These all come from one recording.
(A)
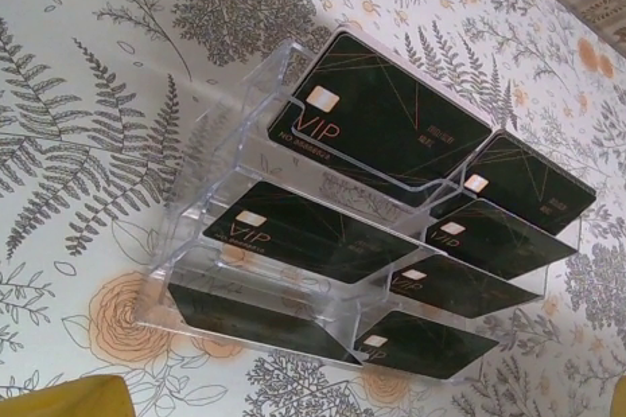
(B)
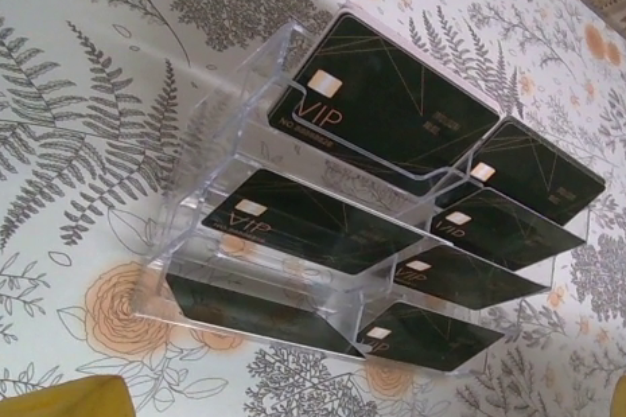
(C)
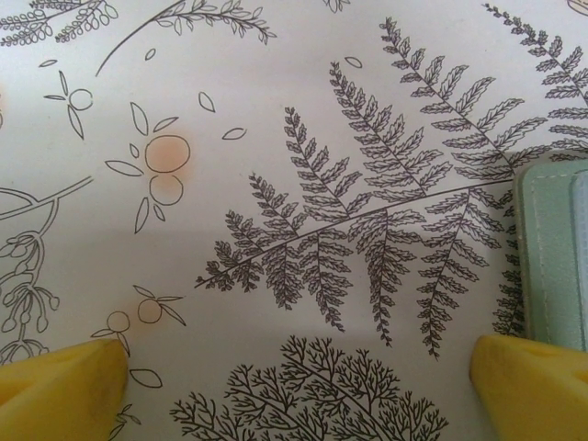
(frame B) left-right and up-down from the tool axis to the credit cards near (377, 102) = left by 0.4 centimetres and up by 1.6 centimetres
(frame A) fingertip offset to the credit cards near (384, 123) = left by 0.1 centimetres, up by 0.6 centimetres and forward by 14.4 centimetres
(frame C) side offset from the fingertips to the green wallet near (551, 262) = right by 6.2 centimetres
